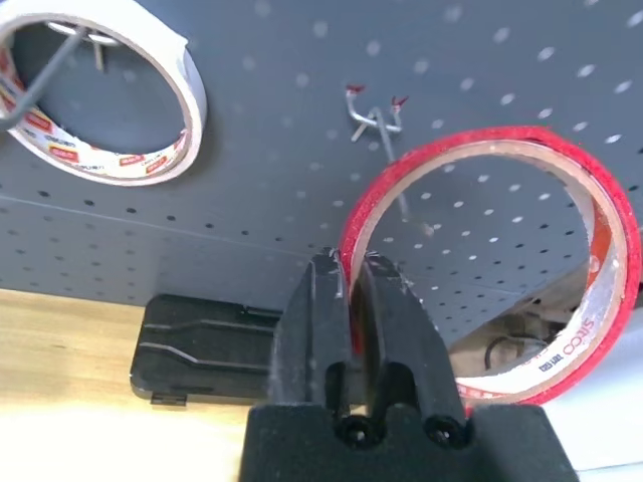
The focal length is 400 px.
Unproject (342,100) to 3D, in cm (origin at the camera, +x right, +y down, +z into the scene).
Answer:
(1.4, -6.9, 19.6)

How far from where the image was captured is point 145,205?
25.0cm

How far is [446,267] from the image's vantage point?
318 millimetres

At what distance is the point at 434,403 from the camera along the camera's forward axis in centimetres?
7.3

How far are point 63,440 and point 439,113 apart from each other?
13.16 inches

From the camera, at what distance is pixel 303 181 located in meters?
0.238

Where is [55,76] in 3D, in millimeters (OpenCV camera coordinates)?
(-114, -73, 175)

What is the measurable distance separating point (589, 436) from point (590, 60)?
44.8cm

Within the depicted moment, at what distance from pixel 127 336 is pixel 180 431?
0.092 meters

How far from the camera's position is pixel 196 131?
0.187 m

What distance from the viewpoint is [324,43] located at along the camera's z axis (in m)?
0.174

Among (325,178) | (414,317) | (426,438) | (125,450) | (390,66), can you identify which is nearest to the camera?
(426,438)

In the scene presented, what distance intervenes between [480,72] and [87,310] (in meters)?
0.348

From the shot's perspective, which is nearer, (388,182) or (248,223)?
(388,182)

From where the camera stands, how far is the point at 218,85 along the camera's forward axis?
0.614 ft

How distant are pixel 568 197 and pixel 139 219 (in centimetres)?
28.2

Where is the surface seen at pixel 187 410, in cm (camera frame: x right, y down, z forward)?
(-10.5, 13.9, 32.9)

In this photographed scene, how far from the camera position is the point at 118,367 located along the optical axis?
1.080 feet

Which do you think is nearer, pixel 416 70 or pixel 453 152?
pixel 453 152

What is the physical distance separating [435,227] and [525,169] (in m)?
0.067

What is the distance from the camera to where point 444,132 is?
0.214m

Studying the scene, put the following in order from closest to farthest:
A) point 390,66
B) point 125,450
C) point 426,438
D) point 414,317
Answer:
point 426,438
point 414,317
point 390,66
point 125,450
